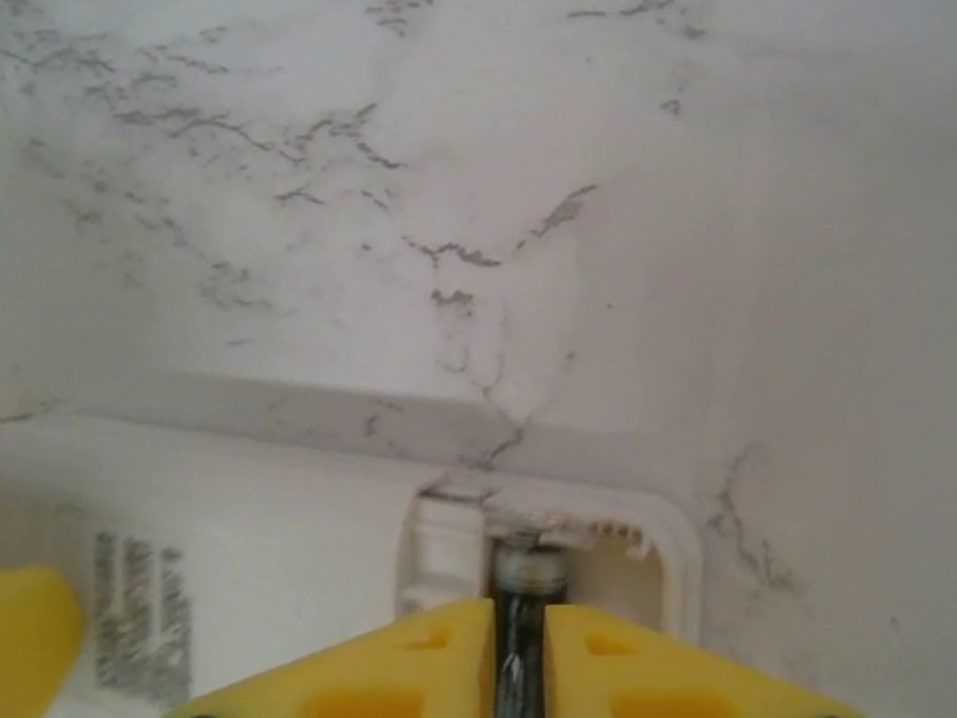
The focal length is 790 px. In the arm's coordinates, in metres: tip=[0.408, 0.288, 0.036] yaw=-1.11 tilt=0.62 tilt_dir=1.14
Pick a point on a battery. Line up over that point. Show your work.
Battery: at (530, 575)
Where the gripper would land: (541, 624)
Gap right in the picture ≈ -0.001 m
Gap up in the picture ≈ 0.006 m
Picture right, in the arm's axes = (cos(yaw), sin(yaw)) = (cos(-1.11), sin(-1.11)) = (0.445, -0.896)
Picture up, in the arm's axes = (-sin(yaw), cos(yaw)) = (0.896, 0.445)
Move = gap right × picture right + gap up × picture up = -0.001 × (0.445, -0.896) + 0.006 × (0.896, 0.445) = (0.005, 0.004) m
Target = tip + move = (0.408, 0.288) + (0.005, 0.004) = (0.413, 0.292) m
Distance to move = √(0.005² + 0.004²) = 0.006 m
Lined up already (within 0.02 m)? 0.006 < 0.02, so yes
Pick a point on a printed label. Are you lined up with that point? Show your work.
Printed label: at (142, 609)
Where the gripper would land: (541, 624)
Gap right in the picture ≈ -0.066 m
Gap up in the picture ≈ -0.005 m
Picture right, in the arm's axes = (cos(yaw), sin(yaw)) = (cos(-1.11), sin(-1.11)) = (0.445, -0.896)
Picture up, in the arm's axes = (-sin(yaw), cos(yaw)) = (0.896, 0.445)
Move = gap right × picture right + gap up × picture up = -0.066 × (0.445, -0.896) + (-0.005) × (0.896, 0.445) = (-0.034, 0.057) m
Target = tip + move = (0.408, 0.288) + (-0.034, 0.057) = (0.374, 0.345) m
Distance to move = √((-0.034)² + 0.057²) = 0.066 m
Lined up (within 0.02 m)? 0.066 ≥ 0.02, so no
